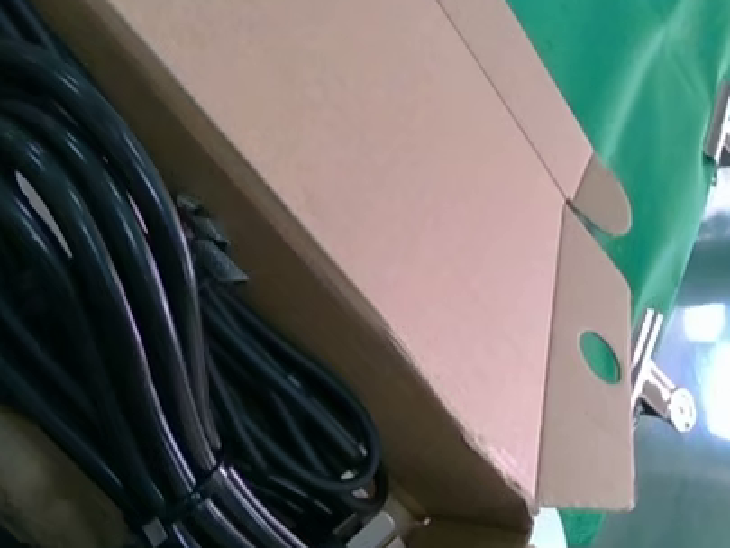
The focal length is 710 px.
1. From the camera, how far is point (339, 276)?
Somewhere near 0.193 meters.
2. Find the depth of point (721, 238).
I'd say 2.459 meters.
3. Hey, which is nearer the camera, point (300, 13) or point (491, 152)?
Point (300, 13) is closer.
4. Camera-wise, point (471, 379) or point (11, 139), which is closer?
Point (11, 139), it seems.
5. What is the distance between point (491, 152) and point (471, 379), measured point to point?
Roughly 0.103 meters in a straight line.
6. Estimate the distance that separates point (11, 139) and point (339, 276).
Around 0.087 meters, point to point.
